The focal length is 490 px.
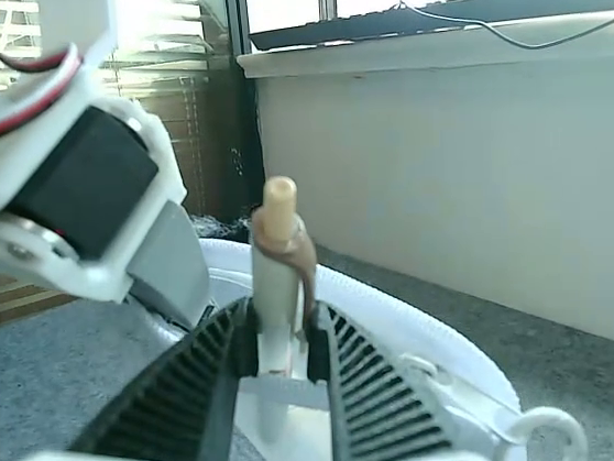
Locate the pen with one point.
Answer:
(276, 231)

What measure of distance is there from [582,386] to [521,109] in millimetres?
234

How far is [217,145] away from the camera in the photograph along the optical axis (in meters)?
0.75

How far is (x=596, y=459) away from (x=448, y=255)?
0.859 ft

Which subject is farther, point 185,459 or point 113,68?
point 113,68

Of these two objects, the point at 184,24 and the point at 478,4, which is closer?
the point at 478,4

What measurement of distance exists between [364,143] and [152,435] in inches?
20.77

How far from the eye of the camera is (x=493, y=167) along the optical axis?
472mm

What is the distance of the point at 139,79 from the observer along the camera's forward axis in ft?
2.22

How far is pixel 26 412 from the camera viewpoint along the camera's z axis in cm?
39.9

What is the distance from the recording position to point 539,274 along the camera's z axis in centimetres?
47.2

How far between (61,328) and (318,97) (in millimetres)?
394

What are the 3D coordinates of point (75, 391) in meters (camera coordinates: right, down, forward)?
(-0.194, 0.134, 0.420)

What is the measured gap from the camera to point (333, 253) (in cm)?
66.7

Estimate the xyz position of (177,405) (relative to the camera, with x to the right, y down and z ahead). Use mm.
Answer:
(-23, 31, 88)

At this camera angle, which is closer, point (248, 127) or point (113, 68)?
point (113, 68)

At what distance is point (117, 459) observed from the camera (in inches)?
3.00

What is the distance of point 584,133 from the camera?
404 mm
